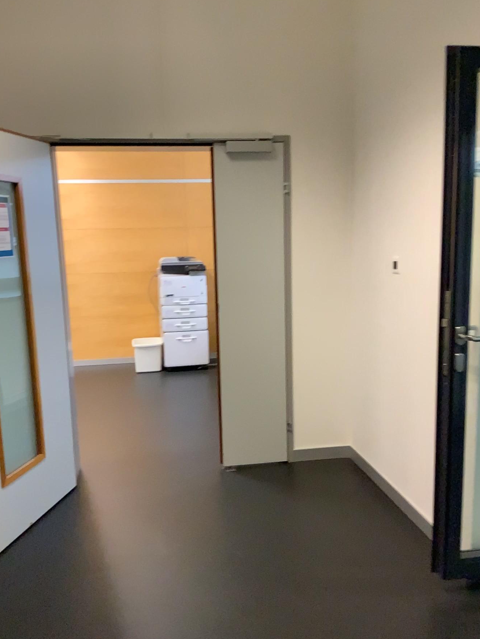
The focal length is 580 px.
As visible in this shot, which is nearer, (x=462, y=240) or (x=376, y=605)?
(x=462, y=240)

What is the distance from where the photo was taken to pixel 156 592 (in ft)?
7.73

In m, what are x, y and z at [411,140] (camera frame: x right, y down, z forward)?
(0.82, -0.86, 2.77)

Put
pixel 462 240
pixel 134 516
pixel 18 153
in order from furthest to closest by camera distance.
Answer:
pixel 134 516
pixel 18 153
pixel 462 240

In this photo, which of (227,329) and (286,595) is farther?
(227,329)

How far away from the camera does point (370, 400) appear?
11.4 ft

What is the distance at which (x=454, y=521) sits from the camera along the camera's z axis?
2.24 meters

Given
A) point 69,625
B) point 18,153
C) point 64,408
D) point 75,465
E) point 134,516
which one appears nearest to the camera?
point 69,625

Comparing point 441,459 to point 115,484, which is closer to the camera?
point 441,459

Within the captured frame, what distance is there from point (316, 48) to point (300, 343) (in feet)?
5.77

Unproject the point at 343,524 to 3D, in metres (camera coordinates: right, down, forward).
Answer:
(0.52, 1.03, 2.88)

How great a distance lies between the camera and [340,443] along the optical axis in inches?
149

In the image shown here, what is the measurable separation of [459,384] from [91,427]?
3037mm

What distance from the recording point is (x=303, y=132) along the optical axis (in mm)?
3436

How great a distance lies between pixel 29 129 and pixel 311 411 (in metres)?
2.39

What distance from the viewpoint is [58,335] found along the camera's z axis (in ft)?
10.4

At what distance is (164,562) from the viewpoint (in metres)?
2.57

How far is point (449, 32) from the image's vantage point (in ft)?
7.82

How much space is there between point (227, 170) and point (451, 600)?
8.03 ft

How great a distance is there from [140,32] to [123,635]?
2.98 metres

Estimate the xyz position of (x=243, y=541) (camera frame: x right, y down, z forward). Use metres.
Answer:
(0.02, 1.06, 2.75)

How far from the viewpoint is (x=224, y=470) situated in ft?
11.8

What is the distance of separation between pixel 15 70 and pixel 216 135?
1149mm
